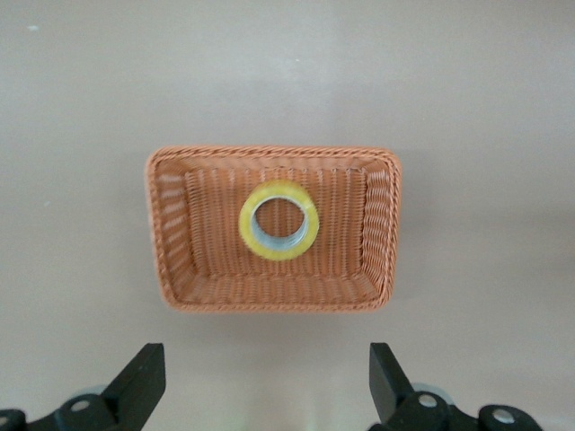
Q1. So how far is the spot at pixel 127,251 from the spot at pixel 195,244?
A) 7.6 cm
B) 16.8 cm
C) 25.1 cm
D) 11.3 cm
A1. D

Q2. Checking: how far is the spot at pixel 428,155 from my camera right now?
A) 37.3 cm
B) 26.4 cm
C) 52.7 cm
D) 18.7 cm
A2. C

Q3. Tell me how far into the scene the spot at pixel 237,141 sits, measured from the camera.
A) 31.6 cm
B) 51.7 cm
A3. B

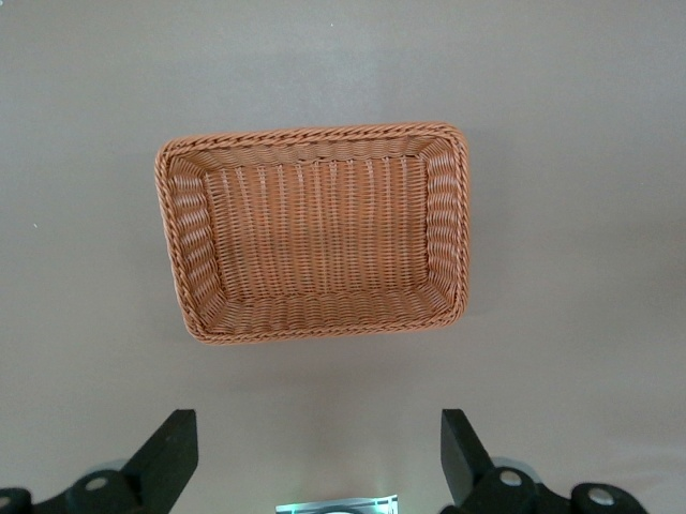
Q4. So how far is the spot at pixel 436,60 from the spot at pixel 376,153?
A) 6.6 cm
B) 26.2 cm
C) 13.1 cm
A4. C

Q5. Checking: how far is the spot at pixel 218,473 from my camera right now?
A) 62.3 cm
B) 113.7 cm
A5. A

Q6. Tell me how far into the scene the spot at pixel 47,169 sits, measured from the camera.
A) 137.0 cm
B) 97.7 cm
C) 69.6 cm
D) 49.7 cm
A6. D

